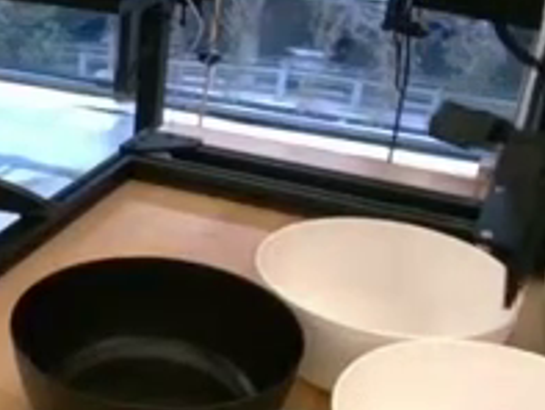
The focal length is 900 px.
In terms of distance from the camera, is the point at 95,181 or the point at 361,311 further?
the point at 95,181

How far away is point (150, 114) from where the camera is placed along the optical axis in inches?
96.02

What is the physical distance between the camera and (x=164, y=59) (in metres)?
2.364

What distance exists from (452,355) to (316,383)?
3.46 inches

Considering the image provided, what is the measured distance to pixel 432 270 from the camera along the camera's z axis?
64.7cm

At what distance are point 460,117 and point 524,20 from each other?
711 mm

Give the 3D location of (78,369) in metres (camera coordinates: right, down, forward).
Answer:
(-0.114, 0.097, 0.515)

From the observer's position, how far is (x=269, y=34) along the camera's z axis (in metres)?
3.364

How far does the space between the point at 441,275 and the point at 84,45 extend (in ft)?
10.607

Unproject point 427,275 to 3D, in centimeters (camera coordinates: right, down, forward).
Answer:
(10.2, 5.0, 64.6)

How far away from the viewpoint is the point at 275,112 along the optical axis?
11.433 feet

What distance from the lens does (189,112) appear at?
3457mm

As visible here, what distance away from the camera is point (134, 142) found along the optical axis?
86.2 cm

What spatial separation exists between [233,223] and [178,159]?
12.1cm

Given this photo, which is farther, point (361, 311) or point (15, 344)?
point (361, 311)

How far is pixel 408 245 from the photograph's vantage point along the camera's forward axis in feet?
2.166

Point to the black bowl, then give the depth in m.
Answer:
(156, 353), 0.546 m
